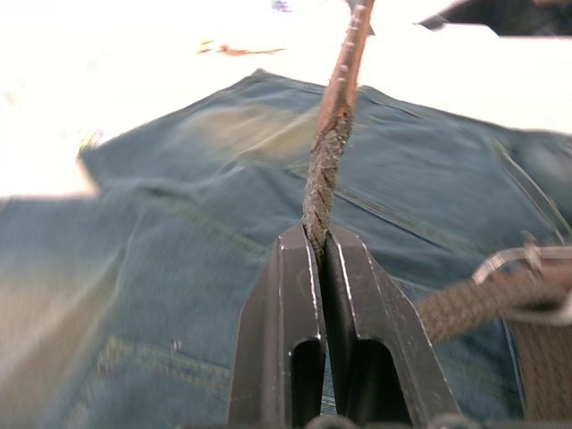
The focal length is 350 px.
the braided belt at 332,144 z-depth:
89 millimetres
the point at 477,133 range from camera:
314 millimetres
more distant of the point at 245,206 / the point at 148,289:
the point at 245,206
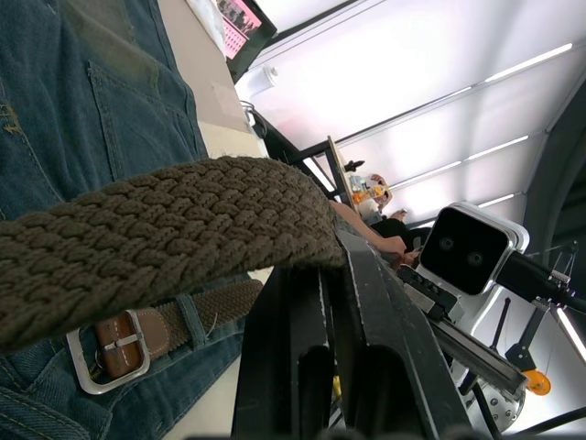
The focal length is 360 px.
the point at 134,38 z-depth:
377 millimetres
the point at 48,176 range from camera:
215 millimetres
more distant of the braided strap at 184,230 / the point at 129,388:
the point at 129,388
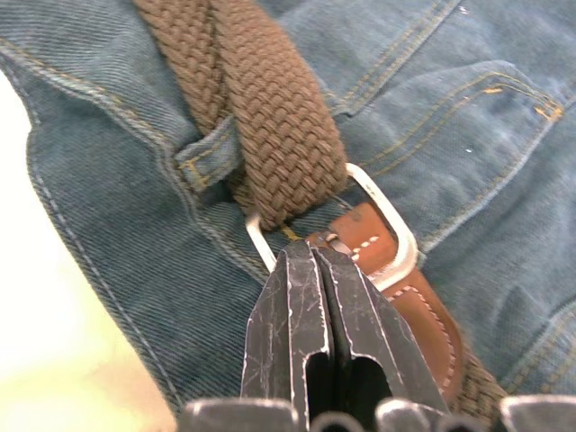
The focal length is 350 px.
the silver buckle at 382,221 z-depth:
115 millimetres
the point at 129,99 range from camera:
104 millimetres
more distant of the point at 358,336 / the point at 187,84:
the point at 187,84
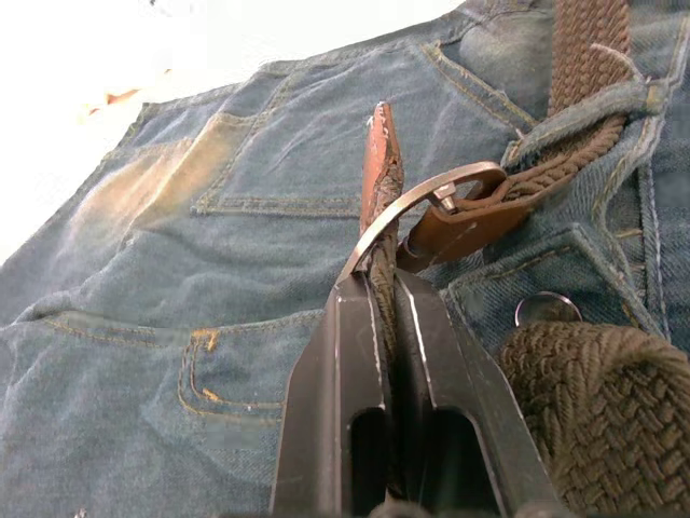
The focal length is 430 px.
the point at 217,97 z-depth:
375 millimetres
the silver buckle at 431,199 range from camera:
98 millimetres
more distant of the point at 397,212 / the braided belt at 588,65:
the braided belt at 588,65
